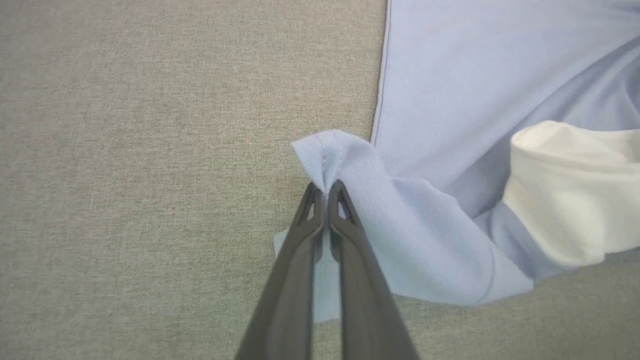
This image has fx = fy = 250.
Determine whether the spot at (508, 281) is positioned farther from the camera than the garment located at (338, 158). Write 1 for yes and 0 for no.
1

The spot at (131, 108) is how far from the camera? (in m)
Along the camera's viewing axis, the spot at (131, 108) is 0.162 metres out.

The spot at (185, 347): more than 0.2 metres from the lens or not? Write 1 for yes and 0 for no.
0

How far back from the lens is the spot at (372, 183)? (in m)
The spot at (372, 183) sits 0.107 metres from the camera.

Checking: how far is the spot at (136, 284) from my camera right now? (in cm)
The spot at (136, 284) appears at a camera distance of 13.6 centimetres.

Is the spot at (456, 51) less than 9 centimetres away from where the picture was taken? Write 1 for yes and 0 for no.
0

